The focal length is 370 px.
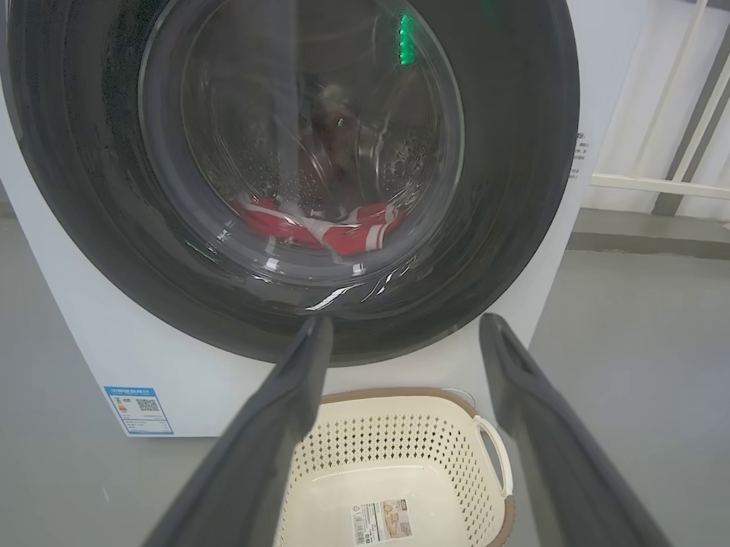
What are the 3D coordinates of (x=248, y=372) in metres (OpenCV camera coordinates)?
(-0.156, 0.137, 0.513)

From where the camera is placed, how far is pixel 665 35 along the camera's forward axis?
44.42 inches

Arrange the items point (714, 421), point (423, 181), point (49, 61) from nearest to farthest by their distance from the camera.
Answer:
point (49, 61) → point (423, 181) → point (714, 421)

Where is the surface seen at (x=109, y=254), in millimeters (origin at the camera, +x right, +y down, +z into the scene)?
(-247, -18, 383)

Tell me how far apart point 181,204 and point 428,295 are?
27.5cm

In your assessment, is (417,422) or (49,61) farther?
(417,422)

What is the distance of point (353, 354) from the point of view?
17.18 inches

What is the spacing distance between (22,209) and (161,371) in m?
0.240

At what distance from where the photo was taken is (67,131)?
34.1 cm

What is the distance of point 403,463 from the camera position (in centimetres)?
56.8

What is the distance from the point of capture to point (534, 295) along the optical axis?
450 millimetres

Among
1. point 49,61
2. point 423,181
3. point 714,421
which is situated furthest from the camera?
point 714,421

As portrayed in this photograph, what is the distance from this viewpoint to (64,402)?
0.670 meters

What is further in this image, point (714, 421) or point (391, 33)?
point (714, 421)

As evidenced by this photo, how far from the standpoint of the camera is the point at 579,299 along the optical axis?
1.021 meters

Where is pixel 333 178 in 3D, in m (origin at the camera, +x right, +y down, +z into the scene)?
(-0.037, -0.114, 0.465)

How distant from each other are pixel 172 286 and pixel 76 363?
509 millimetres

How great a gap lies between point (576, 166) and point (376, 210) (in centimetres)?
23.2

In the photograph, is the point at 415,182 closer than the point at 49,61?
No

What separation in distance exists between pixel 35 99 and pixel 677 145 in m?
1.768

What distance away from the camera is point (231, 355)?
49.7 centimetres

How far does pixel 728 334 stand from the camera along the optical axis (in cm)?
88.8

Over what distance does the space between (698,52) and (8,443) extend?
203.6 cm
